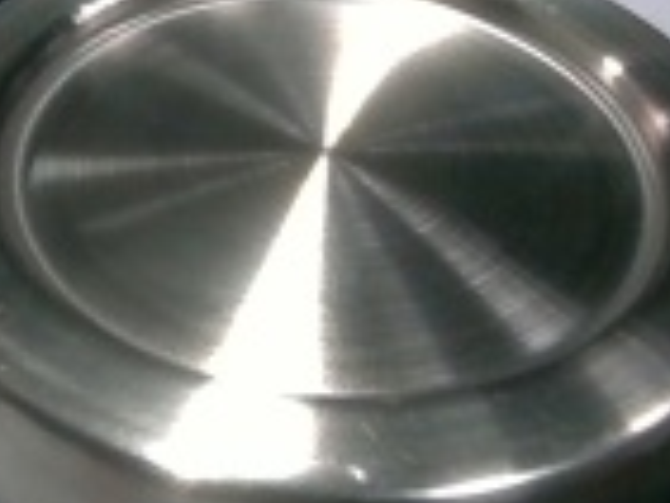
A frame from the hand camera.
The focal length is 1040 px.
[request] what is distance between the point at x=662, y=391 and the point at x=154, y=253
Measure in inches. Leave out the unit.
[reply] 1.5
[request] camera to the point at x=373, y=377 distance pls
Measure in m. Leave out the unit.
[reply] 0.073
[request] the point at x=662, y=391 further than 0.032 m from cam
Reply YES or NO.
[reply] YES.
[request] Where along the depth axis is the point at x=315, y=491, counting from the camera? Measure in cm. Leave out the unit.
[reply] 6.6
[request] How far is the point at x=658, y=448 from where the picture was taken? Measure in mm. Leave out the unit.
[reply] 72
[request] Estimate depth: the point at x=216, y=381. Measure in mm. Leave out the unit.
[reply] 70
